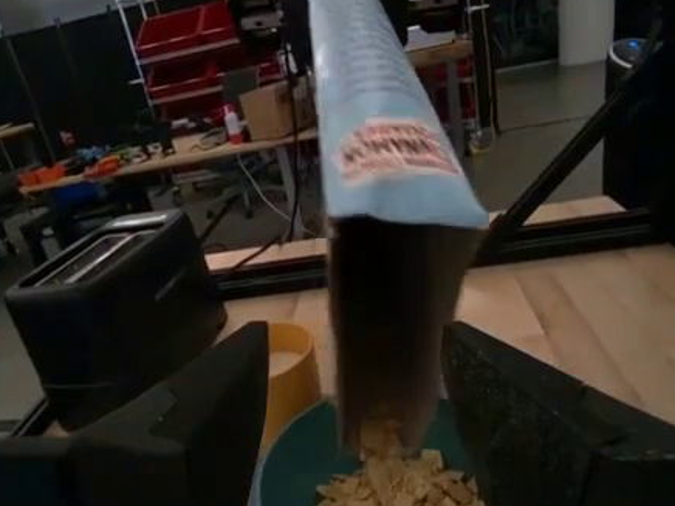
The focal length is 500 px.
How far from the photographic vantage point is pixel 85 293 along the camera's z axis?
45.1 cm

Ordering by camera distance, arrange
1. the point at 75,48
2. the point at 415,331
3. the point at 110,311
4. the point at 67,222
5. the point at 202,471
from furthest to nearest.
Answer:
the point at 75,48, the point at 67,222, the point at 110,311, the point at 415,331, the point at 202,471

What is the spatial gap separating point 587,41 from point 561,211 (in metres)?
5.284

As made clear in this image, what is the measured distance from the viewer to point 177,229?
587mm

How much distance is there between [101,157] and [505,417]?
11.699 feet

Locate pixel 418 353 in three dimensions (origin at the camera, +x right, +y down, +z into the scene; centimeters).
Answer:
(3.4, 4.2, 21.1)

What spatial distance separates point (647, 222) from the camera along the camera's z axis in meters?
0.677

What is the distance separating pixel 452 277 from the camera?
0.607ft

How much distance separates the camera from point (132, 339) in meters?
0.488

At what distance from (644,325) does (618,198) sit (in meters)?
0.339

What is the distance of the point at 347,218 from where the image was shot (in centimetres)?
16.7

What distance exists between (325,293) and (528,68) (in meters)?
5.547

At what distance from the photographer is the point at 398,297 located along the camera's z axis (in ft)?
0.613

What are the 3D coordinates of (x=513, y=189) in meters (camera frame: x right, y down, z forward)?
(1.168, -0.421, 3.392)

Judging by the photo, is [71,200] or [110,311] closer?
[110,311]

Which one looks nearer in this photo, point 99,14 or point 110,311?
point 110,311

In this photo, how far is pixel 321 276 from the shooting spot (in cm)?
71.7
